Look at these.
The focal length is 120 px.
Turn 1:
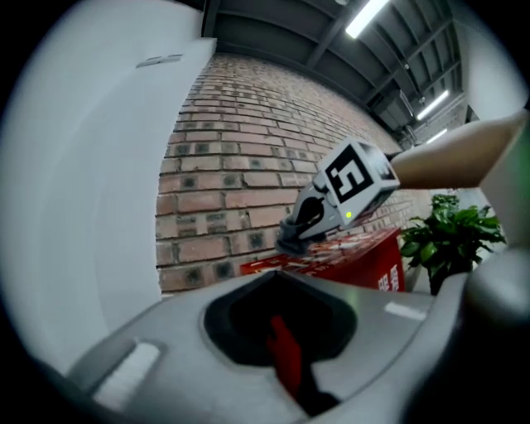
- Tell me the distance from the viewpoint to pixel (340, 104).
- 42.1 inches
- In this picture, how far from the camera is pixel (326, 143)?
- 23.2 inches
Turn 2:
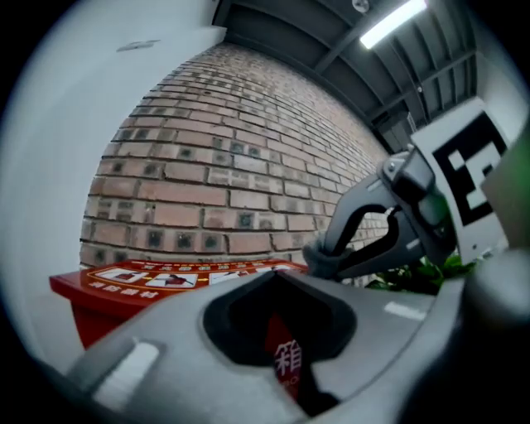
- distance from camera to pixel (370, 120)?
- 66.0 inches
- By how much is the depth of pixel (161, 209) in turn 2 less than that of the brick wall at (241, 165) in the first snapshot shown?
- 4.8 inches
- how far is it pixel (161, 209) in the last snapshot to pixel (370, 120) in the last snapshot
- 123.0 inches
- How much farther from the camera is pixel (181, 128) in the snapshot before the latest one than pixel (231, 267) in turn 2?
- 4.6 inches
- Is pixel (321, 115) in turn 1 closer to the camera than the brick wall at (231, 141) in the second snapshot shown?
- no
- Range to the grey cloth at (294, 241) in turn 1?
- 9.6 inches
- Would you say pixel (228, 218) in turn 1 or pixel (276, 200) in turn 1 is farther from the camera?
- pixel (276, 200) in turn 1
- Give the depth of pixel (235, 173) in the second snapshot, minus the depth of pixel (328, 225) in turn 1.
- 6.4 inches
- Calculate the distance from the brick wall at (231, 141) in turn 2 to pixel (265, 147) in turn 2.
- 4.9 inches
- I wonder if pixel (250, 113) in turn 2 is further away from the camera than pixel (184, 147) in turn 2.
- yes
